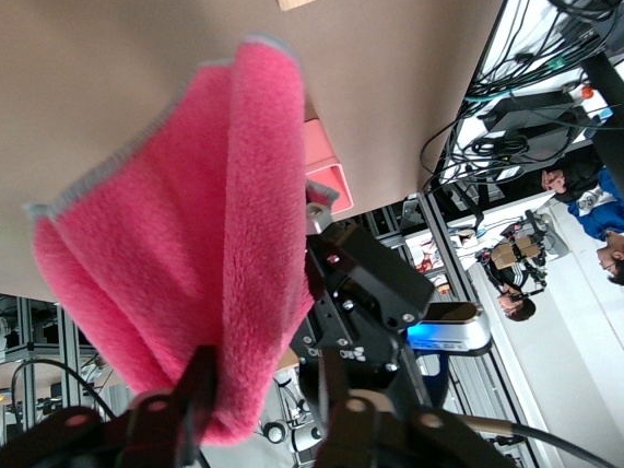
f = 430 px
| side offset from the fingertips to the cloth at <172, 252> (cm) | 3.9 left |
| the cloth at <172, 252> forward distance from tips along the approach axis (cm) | 0.8 |
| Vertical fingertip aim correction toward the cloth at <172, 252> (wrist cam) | up |
